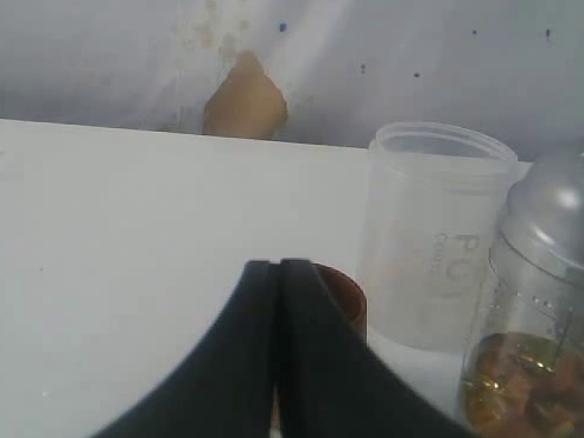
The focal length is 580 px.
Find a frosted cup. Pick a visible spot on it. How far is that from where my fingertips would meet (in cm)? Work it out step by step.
Where the fingertips would meet: pixel (278, 292), depth ≈ 12.0 cm
Frosted cup: pixel (440, 181), depth ≈ 37.7 cm
Ahead = object depth - fingertip depth = 37.7 - 12.0 = 25.7 cm
Right of the fingertips ≈ 10.8 cm
Down from the fingertips ≈ -0.3 cm
Straight-line distance = √(ahead² + right² + down²) = √(25.7² + 10.8² + (-0.3)²) = 27.9 cm
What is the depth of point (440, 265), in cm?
39.4
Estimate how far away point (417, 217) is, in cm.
38.9
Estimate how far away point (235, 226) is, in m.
0.564
